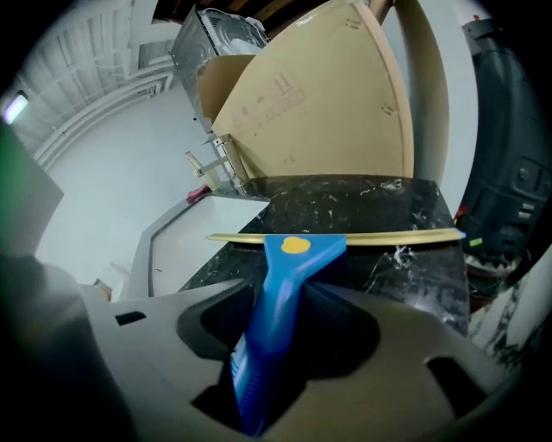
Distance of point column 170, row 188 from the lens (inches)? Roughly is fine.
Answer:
I'd say 61 in.
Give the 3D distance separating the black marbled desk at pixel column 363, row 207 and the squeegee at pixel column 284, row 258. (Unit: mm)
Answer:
Straight line: 129 mm.
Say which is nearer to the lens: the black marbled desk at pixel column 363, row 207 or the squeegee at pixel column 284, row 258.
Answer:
That's the squeegee.
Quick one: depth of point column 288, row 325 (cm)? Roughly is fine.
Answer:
Its depth is about 8 cm.
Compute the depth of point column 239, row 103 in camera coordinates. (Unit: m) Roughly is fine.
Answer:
The camera is 0.23 m from point column 239, row 103.
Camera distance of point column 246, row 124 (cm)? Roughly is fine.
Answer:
It's about 28 cm away.
